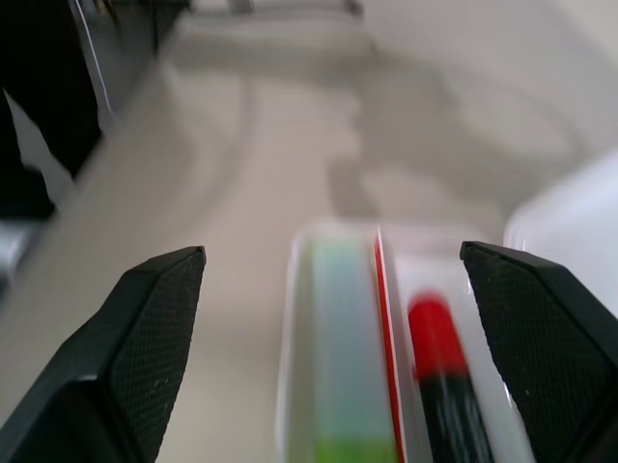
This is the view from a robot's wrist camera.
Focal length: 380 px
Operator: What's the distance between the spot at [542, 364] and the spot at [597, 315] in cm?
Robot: approx. 1.3 centimetres
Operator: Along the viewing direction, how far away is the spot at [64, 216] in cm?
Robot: approx. 19.6 centimetres
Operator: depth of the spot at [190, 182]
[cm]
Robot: approx. 21.1 centimetres
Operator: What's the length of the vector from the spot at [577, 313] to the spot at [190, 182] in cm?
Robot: approx. 18.8 centimetres
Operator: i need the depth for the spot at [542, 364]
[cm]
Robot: approx. 6.9 centimetres
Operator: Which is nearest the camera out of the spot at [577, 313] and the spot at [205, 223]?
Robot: the spot at [577, 313]
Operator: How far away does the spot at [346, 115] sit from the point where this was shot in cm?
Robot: approx. 25.2 centimetres
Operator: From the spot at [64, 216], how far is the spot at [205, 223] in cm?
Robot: approx. 7.6 centimetres
